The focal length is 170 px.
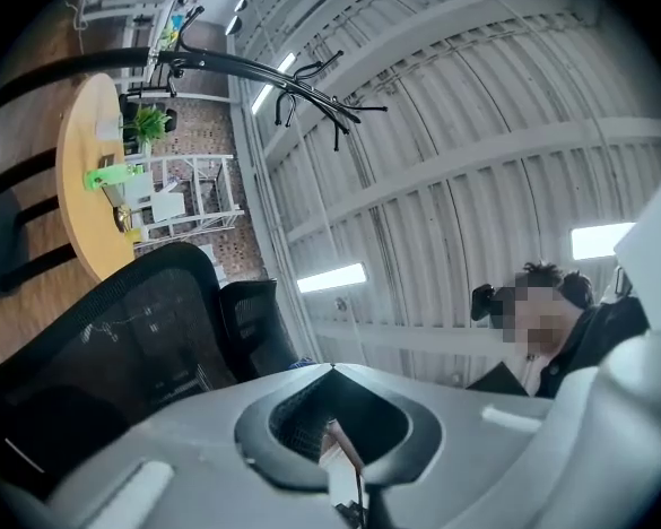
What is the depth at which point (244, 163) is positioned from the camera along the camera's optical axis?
275.8 centimetres

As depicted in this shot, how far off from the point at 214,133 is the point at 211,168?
3.738ft

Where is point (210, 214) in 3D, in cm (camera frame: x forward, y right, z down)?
(184.5, -148.3, -64.8)

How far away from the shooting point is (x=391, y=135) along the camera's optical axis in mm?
1601

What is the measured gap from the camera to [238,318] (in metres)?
0.302

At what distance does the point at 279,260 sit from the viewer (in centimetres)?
284.9

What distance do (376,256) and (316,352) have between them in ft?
6.690

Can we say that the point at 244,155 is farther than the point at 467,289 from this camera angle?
Yes

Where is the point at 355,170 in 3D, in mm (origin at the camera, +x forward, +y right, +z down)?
(2002, 310, -1186)

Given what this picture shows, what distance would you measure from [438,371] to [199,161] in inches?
167.37

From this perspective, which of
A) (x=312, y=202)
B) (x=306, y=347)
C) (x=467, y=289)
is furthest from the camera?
(x=306, y=347)

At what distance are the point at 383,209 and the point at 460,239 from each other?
2.882 feet

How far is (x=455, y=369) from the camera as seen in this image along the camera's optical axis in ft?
5.219

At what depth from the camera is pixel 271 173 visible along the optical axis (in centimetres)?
309.7

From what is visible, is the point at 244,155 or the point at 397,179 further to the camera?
the point at 244,155

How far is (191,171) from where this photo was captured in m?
2.122

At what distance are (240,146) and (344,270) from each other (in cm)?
315.3

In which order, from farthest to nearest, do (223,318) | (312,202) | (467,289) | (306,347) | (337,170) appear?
(306,347) > (312,202) > (337,170) > (467,289) > (223,318)

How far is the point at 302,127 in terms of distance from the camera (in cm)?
218.4

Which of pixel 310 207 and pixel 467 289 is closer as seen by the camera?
pixel 467 289

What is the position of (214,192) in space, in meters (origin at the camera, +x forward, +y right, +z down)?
(2.372, -1.876, -1.194)

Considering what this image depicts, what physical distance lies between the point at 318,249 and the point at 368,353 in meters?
1.825

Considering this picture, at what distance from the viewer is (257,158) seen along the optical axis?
8.849 feet
